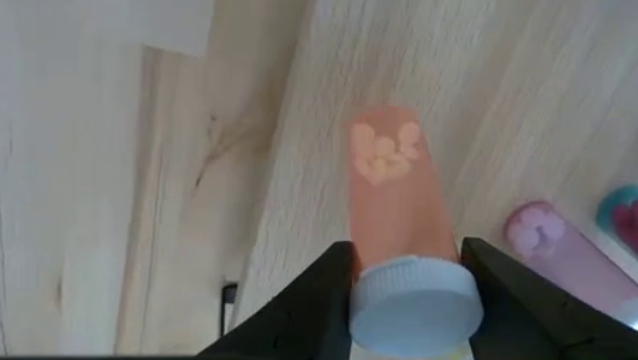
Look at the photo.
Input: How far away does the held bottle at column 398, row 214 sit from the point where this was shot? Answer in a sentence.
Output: The held bottle at column 398, row 214 sits about 10.1 cm away.
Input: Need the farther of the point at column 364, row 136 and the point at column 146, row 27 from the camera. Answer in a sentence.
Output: I'd go with the point at column 146, row 27.
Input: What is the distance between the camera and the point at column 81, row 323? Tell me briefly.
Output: About 22.8 cm from the camera.
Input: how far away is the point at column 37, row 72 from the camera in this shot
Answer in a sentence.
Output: I'd say 16.9 cm.
